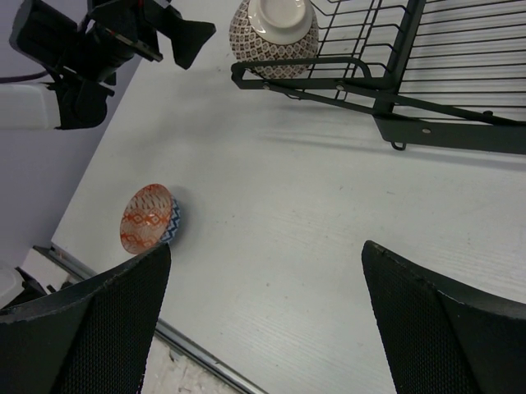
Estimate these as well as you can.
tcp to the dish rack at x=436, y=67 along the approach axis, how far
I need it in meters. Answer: Looks like 0.316 meters.
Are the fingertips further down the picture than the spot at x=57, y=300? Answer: No.
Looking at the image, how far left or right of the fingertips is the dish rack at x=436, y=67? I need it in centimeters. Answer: Approximately 21.5 centimeters to the right.
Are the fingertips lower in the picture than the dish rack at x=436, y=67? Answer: Yes.
